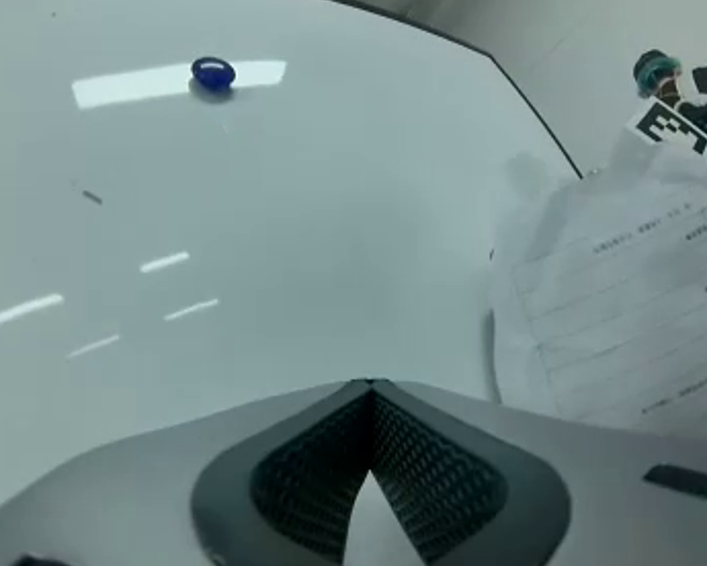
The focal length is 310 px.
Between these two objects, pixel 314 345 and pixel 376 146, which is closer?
pixel 314 345

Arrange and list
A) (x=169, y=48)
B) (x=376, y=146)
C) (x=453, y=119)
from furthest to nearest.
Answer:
(x=453, y=119) → (x=376, y=146) → (x=169, y=48)

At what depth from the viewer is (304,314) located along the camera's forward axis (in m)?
0.160

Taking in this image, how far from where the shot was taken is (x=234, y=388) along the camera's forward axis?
0.434ft

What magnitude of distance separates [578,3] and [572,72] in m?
0.487

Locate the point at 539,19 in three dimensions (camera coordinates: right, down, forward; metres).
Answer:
(1.253, -1.697, 1.382)

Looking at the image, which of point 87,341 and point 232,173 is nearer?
point 87,341

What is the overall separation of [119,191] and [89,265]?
39 millimetres

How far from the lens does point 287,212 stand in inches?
6.83

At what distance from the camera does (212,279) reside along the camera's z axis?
14.1 cm

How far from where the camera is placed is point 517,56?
1.591m

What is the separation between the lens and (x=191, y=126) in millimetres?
154

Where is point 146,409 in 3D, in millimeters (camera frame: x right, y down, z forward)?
(-82, 53, 111)

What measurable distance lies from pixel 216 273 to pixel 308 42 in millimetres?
246

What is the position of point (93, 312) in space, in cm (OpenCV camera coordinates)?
(-10.7, 1.6, 10.9)

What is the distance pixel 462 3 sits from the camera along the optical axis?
1.635 m

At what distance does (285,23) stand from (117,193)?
241 mm

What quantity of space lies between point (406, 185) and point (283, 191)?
109 mm

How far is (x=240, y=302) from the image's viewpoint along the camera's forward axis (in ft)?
0.476

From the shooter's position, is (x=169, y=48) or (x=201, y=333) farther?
(x=169, y=48)

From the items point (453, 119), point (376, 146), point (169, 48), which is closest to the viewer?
point (169, 48)

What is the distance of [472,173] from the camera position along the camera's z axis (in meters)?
0.307

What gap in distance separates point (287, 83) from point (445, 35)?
1.647 ft
